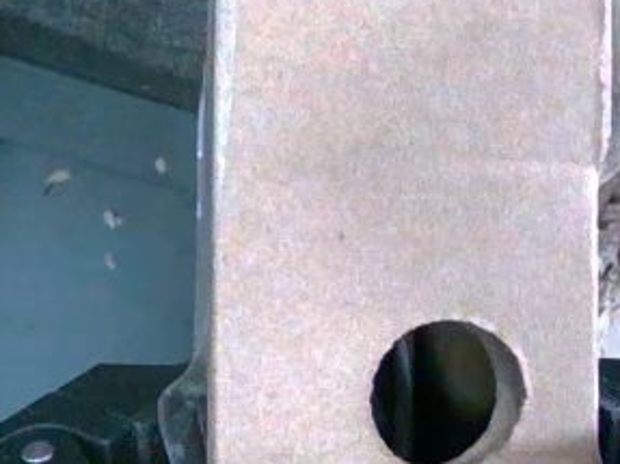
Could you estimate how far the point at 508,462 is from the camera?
4.67 inches

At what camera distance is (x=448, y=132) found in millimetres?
118

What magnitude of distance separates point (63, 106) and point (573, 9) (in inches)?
14.99

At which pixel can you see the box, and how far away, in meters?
(407, 132), 0.118 meters

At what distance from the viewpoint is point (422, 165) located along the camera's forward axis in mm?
118

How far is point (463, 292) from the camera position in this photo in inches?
4.65

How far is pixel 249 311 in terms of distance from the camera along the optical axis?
115mm

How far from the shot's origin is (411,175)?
0.118 m

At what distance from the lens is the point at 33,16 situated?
398 millimetres

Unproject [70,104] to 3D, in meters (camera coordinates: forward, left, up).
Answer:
(0.468, 0.117, 0.062)

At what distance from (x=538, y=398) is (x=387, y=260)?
0.027m

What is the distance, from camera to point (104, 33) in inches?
15.92

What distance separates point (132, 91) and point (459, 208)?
366 mm

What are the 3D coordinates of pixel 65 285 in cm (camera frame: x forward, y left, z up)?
(48.8, 12.5, -2.8)
